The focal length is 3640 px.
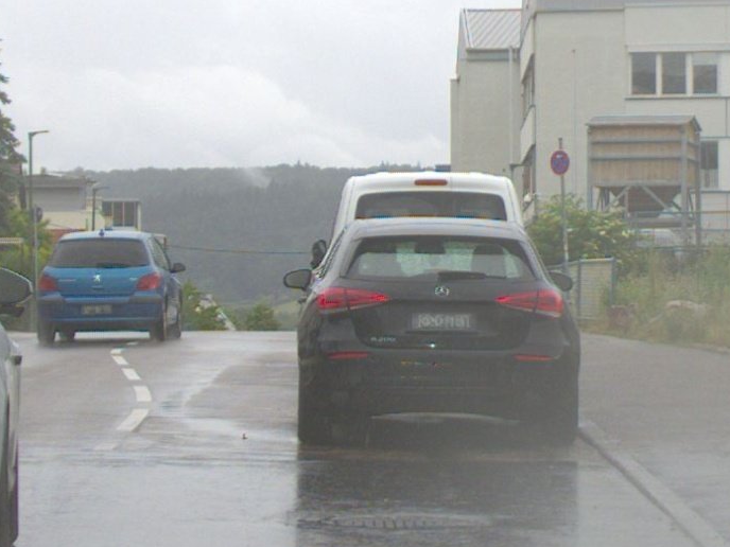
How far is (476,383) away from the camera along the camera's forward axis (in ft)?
73.4

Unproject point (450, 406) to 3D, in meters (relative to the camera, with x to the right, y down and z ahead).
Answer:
(0.53, 0.82, 22.58)

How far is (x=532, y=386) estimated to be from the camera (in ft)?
73.7

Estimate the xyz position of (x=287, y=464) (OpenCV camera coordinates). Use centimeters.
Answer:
(-49, 118, 2265)

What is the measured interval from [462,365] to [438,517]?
96 cm

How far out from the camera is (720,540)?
644 inches

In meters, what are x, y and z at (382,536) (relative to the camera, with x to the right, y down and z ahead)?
(0.11, 1.62, 22.50)

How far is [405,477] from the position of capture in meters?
22.5

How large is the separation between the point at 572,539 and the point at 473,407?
1.01 m

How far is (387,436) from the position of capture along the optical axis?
23755 millimetres

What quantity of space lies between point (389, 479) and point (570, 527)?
1.16 metres

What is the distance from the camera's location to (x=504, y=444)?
2349cm

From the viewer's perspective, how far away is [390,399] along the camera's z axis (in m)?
22.4

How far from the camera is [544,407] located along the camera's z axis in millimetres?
22356

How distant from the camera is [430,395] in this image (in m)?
22.4
